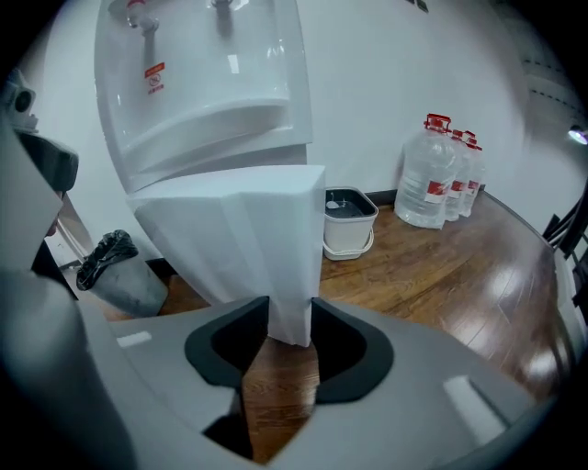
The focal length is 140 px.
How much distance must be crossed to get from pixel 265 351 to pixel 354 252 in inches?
15.00

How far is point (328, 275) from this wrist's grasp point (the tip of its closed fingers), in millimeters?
366

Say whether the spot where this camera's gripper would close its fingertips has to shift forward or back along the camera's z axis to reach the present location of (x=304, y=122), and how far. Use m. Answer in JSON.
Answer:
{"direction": "forward", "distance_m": 0.039}

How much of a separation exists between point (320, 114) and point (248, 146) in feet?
1.600

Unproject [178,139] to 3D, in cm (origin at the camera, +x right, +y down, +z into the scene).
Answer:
(-12.4, -10.1, 10.6)

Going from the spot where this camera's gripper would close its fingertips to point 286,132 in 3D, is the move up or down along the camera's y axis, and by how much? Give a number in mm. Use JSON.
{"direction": "up", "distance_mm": 175}

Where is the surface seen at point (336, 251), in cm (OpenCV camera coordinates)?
(14.0, 6.4, 44.0)

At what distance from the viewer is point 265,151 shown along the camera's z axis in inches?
6.82

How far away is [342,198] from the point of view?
0.562m

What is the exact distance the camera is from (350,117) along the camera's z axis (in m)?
0.454

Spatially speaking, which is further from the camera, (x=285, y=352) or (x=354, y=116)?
(x=354, y=116)

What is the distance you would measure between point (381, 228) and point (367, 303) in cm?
40.0

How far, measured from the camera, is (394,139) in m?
0.528

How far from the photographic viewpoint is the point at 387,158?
22.94 inches

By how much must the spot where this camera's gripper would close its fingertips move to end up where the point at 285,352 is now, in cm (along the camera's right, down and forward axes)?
(-1.4, 23.5, 16.6)

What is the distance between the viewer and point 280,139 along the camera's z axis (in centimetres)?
15.0

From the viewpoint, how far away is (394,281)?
37.7cm

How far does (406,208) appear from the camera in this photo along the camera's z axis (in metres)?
0.588

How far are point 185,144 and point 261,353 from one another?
1.393 ft

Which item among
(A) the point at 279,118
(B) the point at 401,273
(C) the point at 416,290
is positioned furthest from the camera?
(B) the point at 401,273

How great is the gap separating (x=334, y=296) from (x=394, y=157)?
0.743m

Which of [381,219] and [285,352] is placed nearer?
[285,352]

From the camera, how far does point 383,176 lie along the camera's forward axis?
641 mm

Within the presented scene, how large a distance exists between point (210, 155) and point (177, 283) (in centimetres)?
57.2

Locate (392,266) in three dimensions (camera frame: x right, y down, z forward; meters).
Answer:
(0.348, 0.121, 0.422)

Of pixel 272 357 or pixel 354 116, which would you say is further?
pixel 354 116

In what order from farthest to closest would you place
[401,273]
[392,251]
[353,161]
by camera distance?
[353,161]
[392,251]
[401,273]
